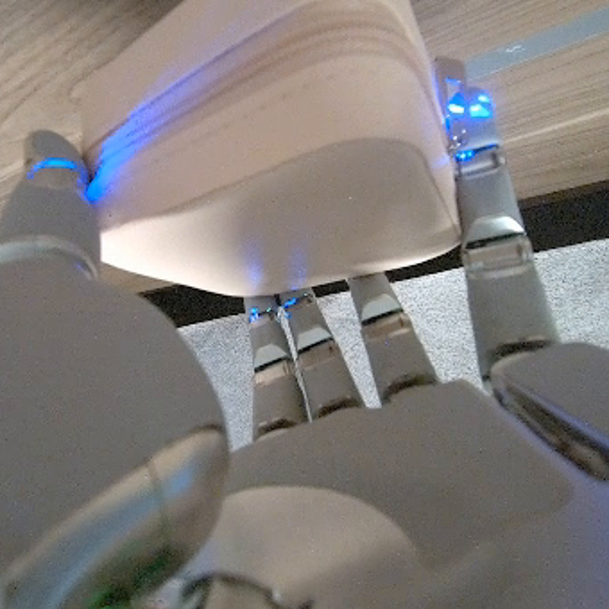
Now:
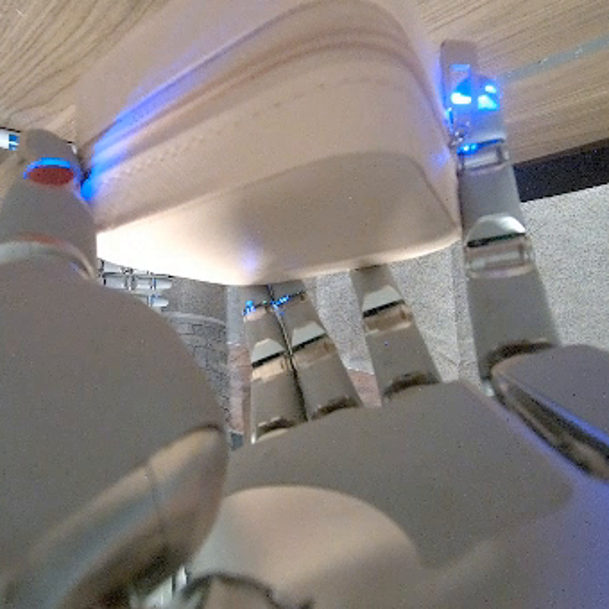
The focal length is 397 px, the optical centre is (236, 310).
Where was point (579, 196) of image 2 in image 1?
[424, 282]
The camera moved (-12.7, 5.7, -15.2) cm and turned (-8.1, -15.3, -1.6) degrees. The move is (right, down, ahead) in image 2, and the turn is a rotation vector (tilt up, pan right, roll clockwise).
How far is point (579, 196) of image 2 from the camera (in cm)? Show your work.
Match in image 1: (424, 282)
Lens distortion: small, but non-square pixels can throw off triangulation
Depth ≈ 48.8 cm
